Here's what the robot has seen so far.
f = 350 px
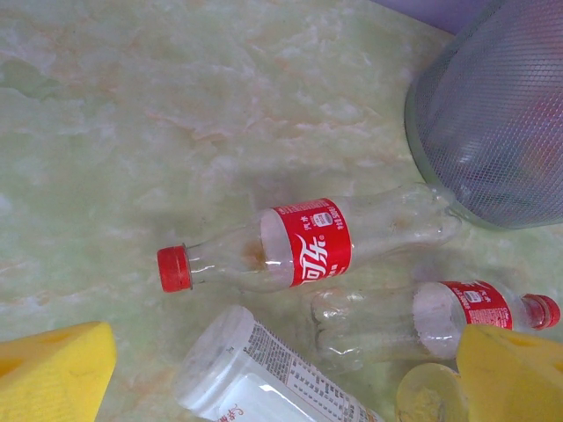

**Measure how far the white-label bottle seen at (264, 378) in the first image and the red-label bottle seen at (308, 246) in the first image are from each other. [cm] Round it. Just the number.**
9

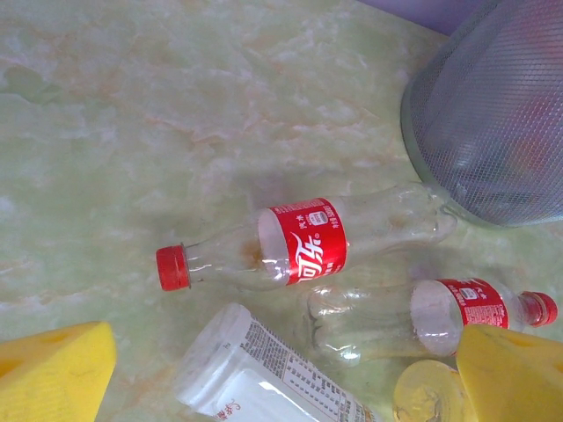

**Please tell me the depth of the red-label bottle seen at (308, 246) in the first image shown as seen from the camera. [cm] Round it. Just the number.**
23

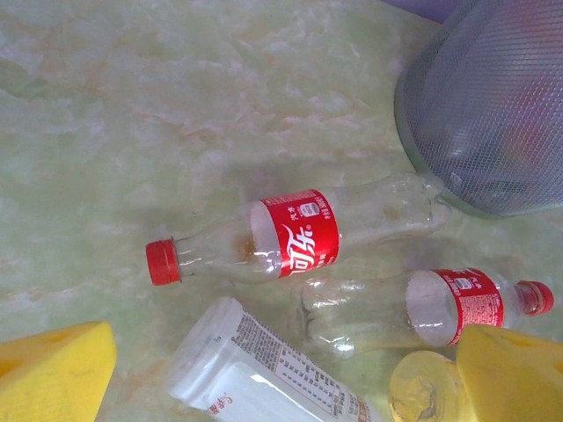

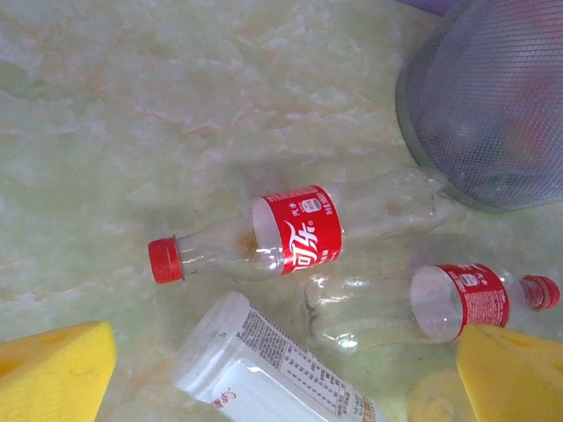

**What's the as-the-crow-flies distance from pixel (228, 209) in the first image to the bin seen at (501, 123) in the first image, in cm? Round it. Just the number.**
22

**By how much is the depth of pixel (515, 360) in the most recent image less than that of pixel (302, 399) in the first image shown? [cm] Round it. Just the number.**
13

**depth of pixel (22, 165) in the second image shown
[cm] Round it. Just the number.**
25

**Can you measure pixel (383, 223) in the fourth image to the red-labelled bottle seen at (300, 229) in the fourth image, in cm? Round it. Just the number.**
7

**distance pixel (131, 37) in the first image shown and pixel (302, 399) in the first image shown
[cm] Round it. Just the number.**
31

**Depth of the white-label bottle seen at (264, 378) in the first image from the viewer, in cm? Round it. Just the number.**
20

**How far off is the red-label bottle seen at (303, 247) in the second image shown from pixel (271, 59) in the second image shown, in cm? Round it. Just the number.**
21

